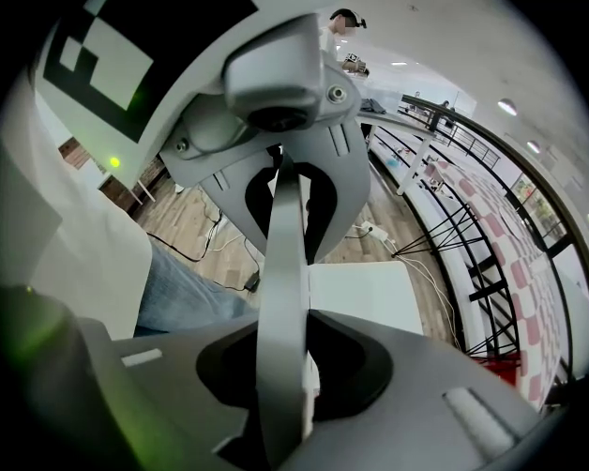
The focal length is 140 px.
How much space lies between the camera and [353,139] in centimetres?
7.0

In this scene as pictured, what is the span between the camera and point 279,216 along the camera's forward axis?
0.256ft

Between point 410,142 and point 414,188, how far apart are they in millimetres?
602

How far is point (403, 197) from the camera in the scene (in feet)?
4.331

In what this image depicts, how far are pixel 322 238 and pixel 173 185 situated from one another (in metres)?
2.422

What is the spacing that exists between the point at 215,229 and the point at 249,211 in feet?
3.990

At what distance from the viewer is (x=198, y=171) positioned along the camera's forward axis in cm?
8.2

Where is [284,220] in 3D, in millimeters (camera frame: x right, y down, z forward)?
(-5, -8, 76)

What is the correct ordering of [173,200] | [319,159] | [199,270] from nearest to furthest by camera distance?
[319,159], [199,270], [173,200]

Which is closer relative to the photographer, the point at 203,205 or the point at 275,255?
the point at 275,255

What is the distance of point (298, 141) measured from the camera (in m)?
0.072

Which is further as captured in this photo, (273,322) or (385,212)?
(385,212)

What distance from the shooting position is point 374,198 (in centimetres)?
131.6

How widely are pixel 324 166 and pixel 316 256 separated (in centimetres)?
7.6

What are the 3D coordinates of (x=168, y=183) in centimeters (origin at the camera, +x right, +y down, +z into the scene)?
(-191.6, -79.9, 166.9)

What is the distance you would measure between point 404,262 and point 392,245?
0.534 feet

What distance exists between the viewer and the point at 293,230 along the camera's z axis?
7.2cm

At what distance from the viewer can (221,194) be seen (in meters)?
0.099

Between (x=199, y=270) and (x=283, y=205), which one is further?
(x=199, y=270)

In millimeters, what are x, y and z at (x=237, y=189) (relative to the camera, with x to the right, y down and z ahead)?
(-41, -34, 97)

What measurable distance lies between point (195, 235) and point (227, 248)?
1.249ft

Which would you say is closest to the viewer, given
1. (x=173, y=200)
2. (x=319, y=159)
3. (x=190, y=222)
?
(x=319, y=159)

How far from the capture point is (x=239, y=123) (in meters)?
0.054
